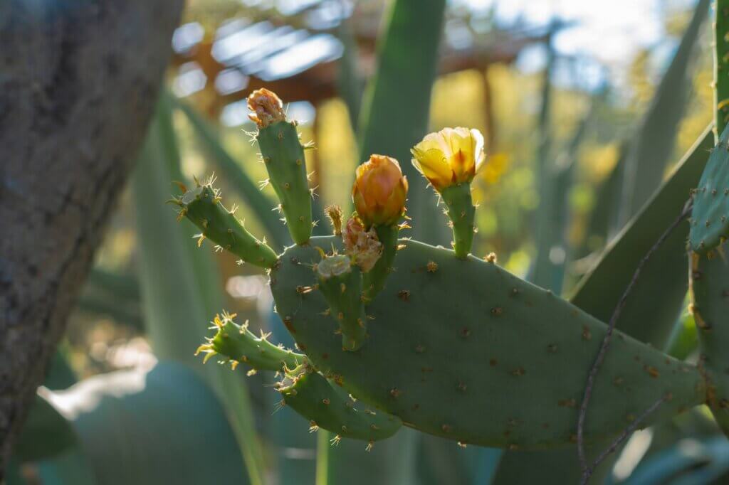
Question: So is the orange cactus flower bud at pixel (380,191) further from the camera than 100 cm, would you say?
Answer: no

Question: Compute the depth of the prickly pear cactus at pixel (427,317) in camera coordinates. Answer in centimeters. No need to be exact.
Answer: approx. 62 cm

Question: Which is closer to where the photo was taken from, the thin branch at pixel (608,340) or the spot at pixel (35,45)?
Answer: the thin branch at pixel (608,340)

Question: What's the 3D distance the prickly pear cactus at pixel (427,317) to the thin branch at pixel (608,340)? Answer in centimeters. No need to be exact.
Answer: approx. 12 cm

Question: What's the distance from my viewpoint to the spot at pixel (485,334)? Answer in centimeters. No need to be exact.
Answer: approx. 63 cm

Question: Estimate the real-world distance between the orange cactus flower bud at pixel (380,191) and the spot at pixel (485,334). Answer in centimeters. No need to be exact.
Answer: approx. 14 cm

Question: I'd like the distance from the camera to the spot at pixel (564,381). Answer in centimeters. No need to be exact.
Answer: approx. 64 cm

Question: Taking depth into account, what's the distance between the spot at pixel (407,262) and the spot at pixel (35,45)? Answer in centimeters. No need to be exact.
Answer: approx. 52 cm

